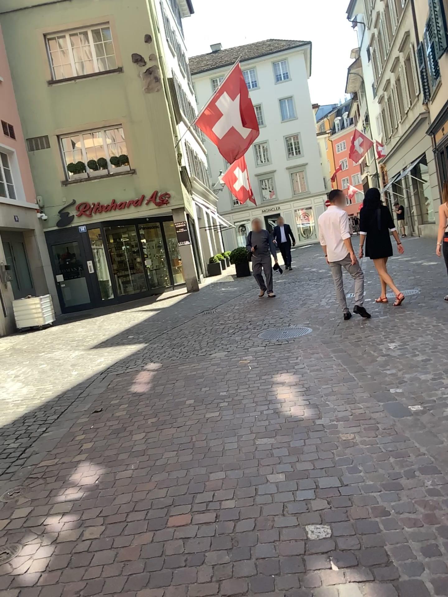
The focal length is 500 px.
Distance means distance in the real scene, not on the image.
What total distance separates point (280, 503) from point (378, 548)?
565 millimetres

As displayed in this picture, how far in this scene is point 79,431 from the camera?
161 inches

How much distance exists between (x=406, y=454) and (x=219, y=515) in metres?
1.11

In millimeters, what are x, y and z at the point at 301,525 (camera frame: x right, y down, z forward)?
(350, 1050, 2293)

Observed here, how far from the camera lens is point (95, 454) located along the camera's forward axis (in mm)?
3537

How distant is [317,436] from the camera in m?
3.23

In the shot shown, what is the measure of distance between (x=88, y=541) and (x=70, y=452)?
1.31 meters

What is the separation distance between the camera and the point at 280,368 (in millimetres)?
4820

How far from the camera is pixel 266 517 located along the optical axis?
239 cm

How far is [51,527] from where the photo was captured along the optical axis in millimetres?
2662

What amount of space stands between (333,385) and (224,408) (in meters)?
0.94

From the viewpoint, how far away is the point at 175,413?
4.13 m

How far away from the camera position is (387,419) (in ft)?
10.9

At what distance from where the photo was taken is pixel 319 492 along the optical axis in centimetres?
255

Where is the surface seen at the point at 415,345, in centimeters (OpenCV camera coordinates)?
(185, 47, 484)

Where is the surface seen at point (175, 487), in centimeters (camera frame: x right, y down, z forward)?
(-28, 109, 284)
